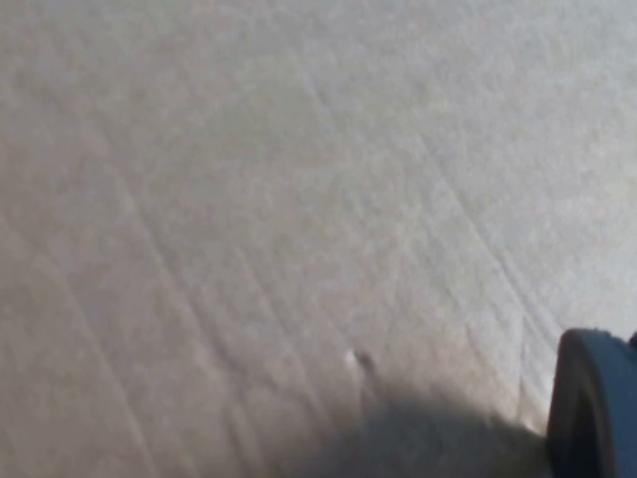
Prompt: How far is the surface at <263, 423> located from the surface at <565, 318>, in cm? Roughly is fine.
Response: 6

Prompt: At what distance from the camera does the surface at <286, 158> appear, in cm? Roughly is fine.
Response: 14

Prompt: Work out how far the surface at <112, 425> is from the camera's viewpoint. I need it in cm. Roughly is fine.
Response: 10

